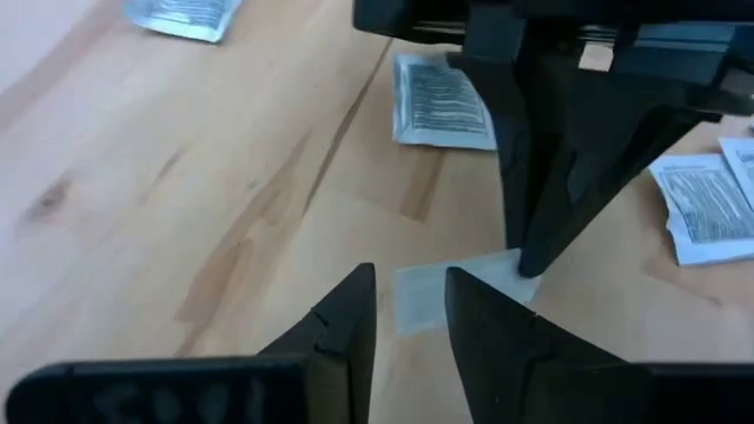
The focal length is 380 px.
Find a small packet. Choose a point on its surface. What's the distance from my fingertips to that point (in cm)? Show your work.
Where the fingertips would meet: pixel (415, 282), depth ≈ 11.0 cm
Small packet: pixel (194, 19), depth ≈ 18.0 cm
Ahead = object depth - fingertip depth = 18.0 - 11.0 = 7.0 cm
Right of the fingertips ≈ -9.8 cm
Down from the fingertips ≈ -11.2 cm
Straight-line distance = √(ahead² + right² + down²) = √(7.0² + (-9.8)² + (-11.2)²) = 16.4 cm
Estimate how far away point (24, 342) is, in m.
0.111
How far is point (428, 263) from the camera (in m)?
0.139
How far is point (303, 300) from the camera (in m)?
0.127
